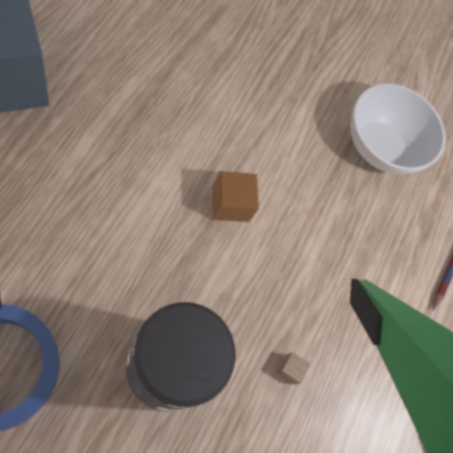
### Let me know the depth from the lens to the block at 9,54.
The distance between the camera and the block at 9,54 comes out to 45.3 cm.

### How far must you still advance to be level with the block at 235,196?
Along the gripper's pointing direction, the block at 235,196 lies ahead of the fingertips by 33.8 cm.

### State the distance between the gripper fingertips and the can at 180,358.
Distance from the claw tips to the can at 180,358 is estimated at 21.5 cm.

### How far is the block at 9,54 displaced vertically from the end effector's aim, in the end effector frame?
For the arm to point straight at the block at 9,54, its up/down shift in the gripper's own frame is 7.6 cm up.

